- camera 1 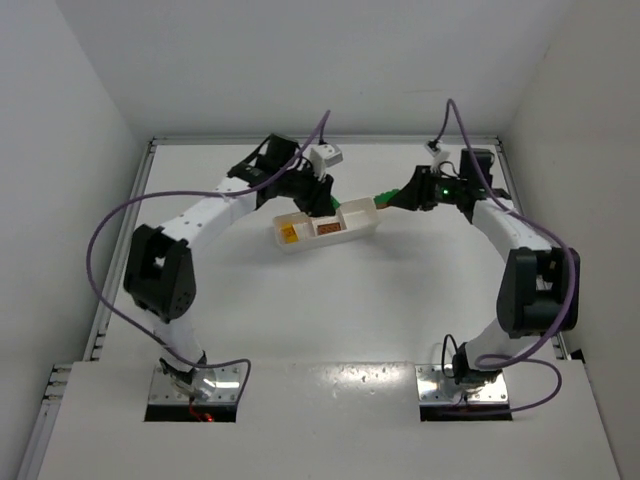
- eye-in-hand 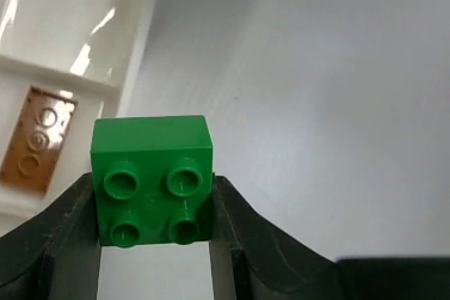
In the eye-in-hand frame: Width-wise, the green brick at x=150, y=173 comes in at 3.1 centimeters.
